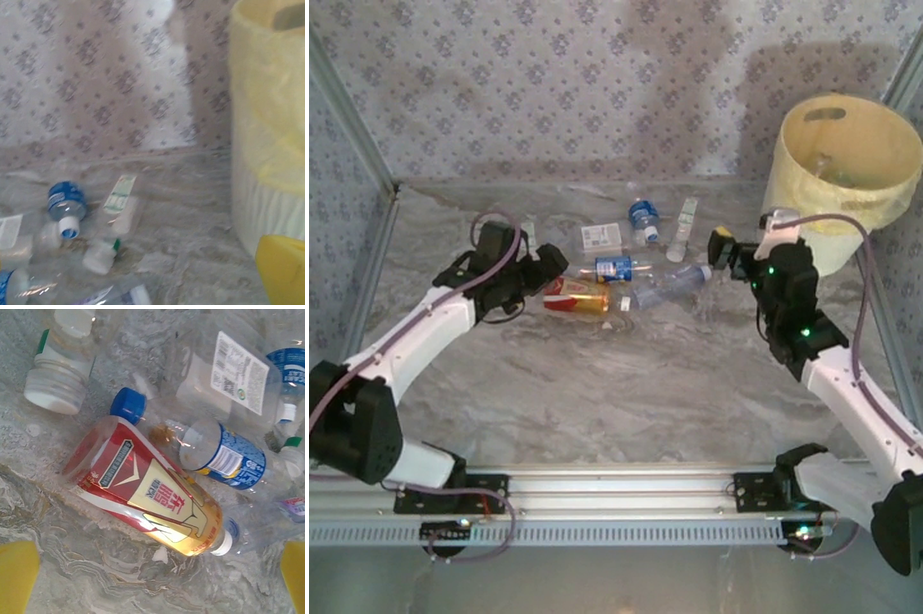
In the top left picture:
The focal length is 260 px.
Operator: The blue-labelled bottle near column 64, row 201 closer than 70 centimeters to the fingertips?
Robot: Yes.
